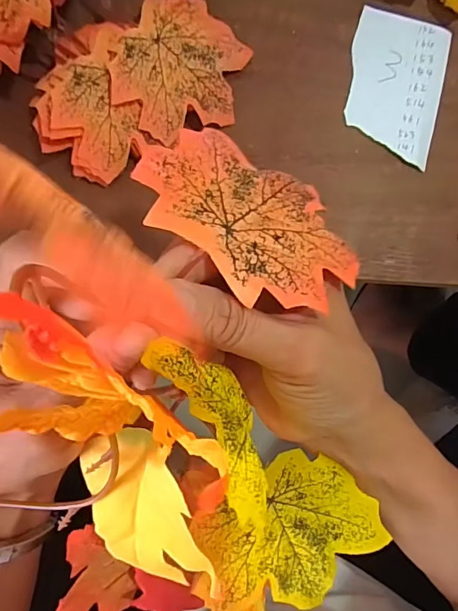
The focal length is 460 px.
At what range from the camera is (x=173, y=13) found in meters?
0.30

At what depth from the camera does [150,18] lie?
0.989ft

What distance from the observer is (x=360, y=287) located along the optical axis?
74.0cm

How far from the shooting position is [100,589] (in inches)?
10.04

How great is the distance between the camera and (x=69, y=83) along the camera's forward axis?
11.46 inches

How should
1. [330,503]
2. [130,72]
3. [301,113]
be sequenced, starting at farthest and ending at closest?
[301,113] > [130,72] > [330,503]

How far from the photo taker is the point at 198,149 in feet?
0.62

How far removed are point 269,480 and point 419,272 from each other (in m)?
0.20

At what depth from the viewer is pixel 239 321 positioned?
162 millimetres

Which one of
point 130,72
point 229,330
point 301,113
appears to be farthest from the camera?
point 301,113

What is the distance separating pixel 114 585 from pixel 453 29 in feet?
1.41

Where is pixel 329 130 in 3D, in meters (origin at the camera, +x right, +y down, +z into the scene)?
(0.070, -0.119, 0.325)

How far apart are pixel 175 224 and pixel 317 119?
205 millimetres

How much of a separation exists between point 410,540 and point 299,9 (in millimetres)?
355

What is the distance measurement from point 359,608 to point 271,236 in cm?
31.6

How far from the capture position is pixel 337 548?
0.21 meters

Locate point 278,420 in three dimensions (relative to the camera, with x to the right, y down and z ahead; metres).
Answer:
(0.023, 0.052, 0.200)

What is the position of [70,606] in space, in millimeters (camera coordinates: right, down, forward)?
(-86, 164, 240)

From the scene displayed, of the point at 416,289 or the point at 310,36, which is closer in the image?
the point at 310,36

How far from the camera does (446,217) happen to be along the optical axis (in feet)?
1.07

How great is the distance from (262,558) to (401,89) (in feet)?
1.03

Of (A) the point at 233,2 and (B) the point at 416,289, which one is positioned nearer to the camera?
(A) the point at 233,2

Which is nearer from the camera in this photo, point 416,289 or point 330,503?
point 330,503
